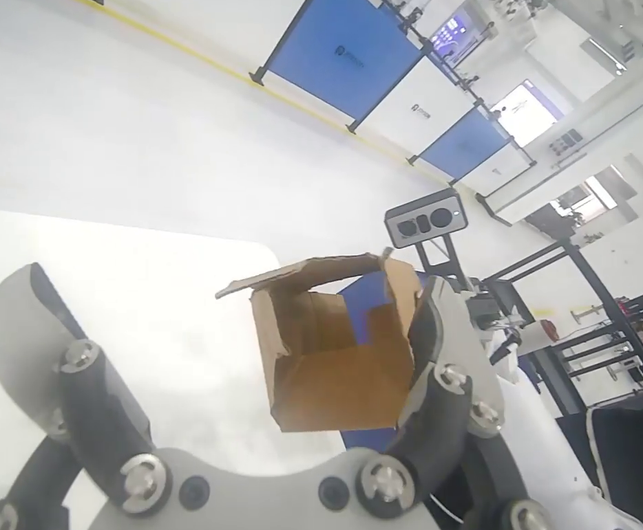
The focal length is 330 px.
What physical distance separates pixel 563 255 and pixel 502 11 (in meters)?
5.733

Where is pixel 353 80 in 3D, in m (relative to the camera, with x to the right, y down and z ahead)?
(0.338, -1.939, 3.520)

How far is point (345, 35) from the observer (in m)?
3.064

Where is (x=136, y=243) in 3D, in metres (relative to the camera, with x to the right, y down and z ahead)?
(-0.336, -0.039, 0.559)

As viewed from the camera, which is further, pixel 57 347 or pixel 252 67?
pixel 252 67

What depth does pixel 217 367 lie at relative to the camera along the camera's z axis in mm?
545

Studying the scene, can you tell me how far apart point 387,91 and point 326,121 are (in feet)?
2.408

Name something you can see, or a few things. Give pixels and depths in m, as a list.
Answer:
- lit screen [526,115]: 5.900 m

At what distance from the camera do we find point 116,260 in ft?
1.684

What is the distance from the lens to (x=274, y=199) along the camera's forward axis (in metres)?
2.263

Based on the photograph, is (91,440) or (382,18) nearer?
(91,440)

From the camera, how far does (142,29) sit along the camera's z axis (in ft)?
7.653

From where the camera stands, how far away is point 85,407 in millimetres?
65

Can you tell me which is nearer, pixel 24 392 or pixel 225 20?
pixel 24 392

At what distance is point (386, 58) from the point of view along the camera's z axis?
343.4 cm

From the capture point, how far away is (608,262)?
571.0 cm

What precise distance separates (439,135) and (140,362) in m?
4.987

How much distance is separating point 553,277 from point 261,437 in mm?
5670
